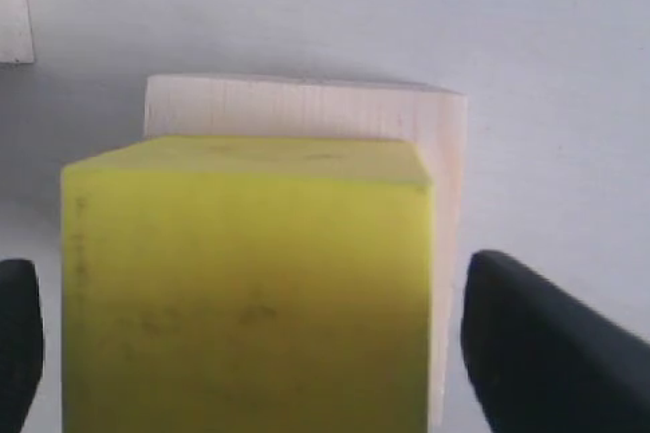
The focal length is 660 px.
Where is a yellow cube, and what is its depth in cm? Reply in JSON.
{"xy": [244, 306], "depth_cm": 10.4}
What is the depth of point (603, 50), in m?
0.22
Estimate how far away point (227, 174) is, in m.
0.10
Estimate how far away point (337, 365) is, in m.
0.10
